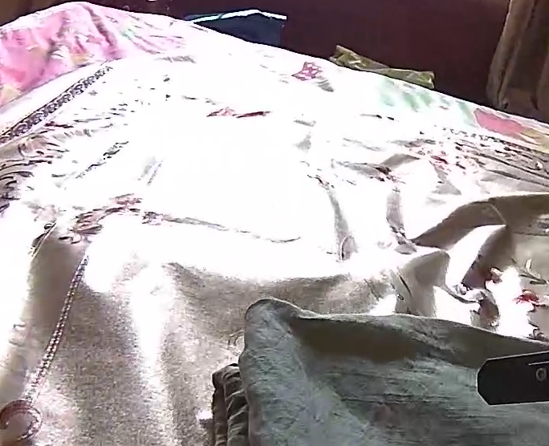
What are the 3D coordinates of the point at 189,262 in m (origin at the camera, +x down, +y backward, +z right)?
(0.022, -0.354, -0.051)

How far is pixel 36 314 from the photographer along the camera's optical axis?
296mm

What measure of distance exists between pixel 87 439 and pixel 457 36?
207.1cm

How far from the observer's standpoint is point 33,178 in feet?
1.456

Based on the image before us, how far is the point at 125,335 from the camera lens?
11.34 inches

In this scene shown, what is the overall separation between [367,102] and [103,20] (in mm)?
583

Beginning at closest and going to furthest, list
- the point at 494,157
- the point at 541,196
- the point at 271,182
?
the point at 271,182, the point at 541,196, the point at 494,157

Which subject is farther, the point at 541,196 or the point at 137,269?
the point at 541,196

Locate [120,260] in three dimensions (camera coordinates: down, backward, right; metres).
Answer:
(0.019, -0.345, -0.091)

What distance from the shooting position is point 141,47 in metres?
0.994

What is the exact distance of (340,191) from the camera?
0.540 meters

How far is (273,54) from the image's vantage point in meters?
1.141

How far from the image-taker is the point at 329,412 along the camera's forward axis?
226 mm

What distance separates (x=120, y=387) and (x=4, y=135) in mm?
373

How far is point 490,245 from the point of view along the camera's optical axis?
516 millimetres

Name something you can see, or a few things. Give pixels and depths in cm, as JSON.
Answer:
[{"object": "bedspread", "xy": [214, 173], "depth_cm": 51.6}]

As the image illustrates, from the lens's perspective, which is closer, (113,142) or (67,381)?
(67,381)

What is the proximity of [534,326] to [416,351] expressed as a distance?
0.182 meters
